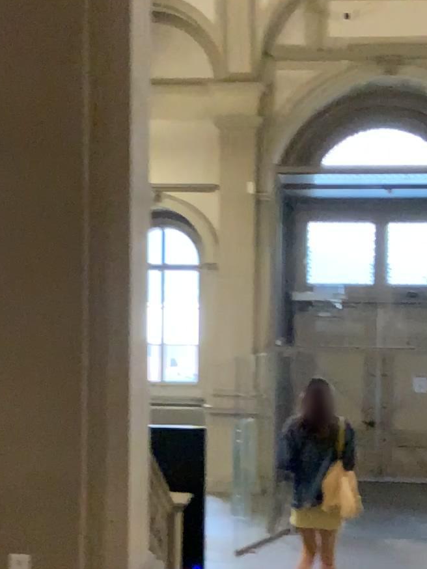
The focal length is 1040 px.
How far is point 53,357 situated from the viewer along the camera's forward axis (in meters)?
4.58

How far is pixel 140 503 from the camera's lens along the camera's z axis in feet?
15.9

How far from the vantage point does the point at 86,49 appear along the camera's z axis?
15.2 feet

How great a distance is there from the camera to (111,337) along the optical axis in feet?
15.4

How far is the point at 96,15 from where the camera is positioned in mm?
4669

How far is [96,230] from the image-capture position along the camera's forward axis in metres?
4.64

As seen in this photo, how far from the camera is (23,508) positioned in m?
4.57

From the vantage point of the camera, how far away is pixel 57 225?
15.0 ft
